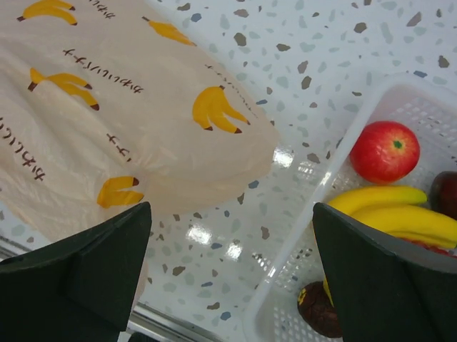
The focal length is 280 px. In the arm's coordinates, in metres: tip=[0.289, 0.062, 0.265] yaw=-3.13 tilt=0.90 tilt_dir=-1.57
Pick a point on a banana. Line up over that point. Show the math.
Banana: at (111, 195)
Going straight down, the gripper lands at: (231, 192)
Error right in the image ≈ -0.078 m
Error up in the image ≈ 0.006 m
Image right, in the arm's axes = (cos(yaw), sin(yaw)) = (cos(-3.13), sin(-3.13)) = (-1.000, -0.012)
Image up, in the arm's axes = (-sin(yaw), cos(yaw)) = (0.012, -1.000)
Move = error right × image right + error up × image up = -0.078 × (-1.000, -0.012) + 0.006 × (0.012, -1.000) = (0.078, -0.005) m
Goal = tip + move = (0.289, 0.062) + (0.078, -0.005) = (0.367, 0.057) m
Length of the move = √(0.078² + (-0.005)²) = 0.078 m
Lined up to begin with (within 0.02 m)? 0.078 ≥ 0.02, so no
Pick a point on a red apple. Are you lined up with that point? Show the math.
Red apple: at (386, 149)
Going straight down, the gripper lands at: (231, 192)
Error right in the image ≈ 0.182 m
Error up in the image ≈ 0.052 m
Image right, in the arm's axes = (cos(yaw), sin(yaw)) = (cos(-3.13), sin(-3.13)) = (-1.000, -0.012)
Image up, in the arm's axes = (-sin(yaw), cos(yaw)) = (0.012, -1.000)
Move = error right × image right + error up × image up = 0.182 × (-1.000, -0.012) + 0.052 × (0.012, -1.000) = (-0.181, -0.054) m
Goal = tip + move = (0.289, 0.062) + (-0.181, -0.054) = (0.108, 0.008) m
Length of the move = √((-0.181)² + (-0.054)²) = 0.189 m
Lined up (within 0.02 m)? 0.189 ≥ 0.02, so no
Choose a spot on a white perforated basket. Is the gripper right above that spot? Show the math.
White perforated basket: at (405, 99)
Going straight down, the gripper lands at: (231, 192)
Error right in the image ≈ 0.201 m
Error up in the image ≈ 0.110 m
Image right, in the arm's axes = (cos(yaw), sin(yaw)) = (cos(-3.13), sin(-3.13)) = (-1.000, -0.012)
Image up, in the arm's axes = (-sin(yaw), cos(yaw)) = (0.012, -1.000)
Move = error right × image right + error up × image up = 0.201 × (-1.000, -0.012) + 0.110 × (0.012, -1.000) = (-0.200, -0.112) m
Goal = tip + move = (0.289, 0.062) + (-0.200, -0.112) = (0.089, -0.050) m
Length of the move = √((-0.200)² + (-0.112)²) = 0.229 m
Lined up (within 0.02 m)? 0.229 ≥ 0.02, so no
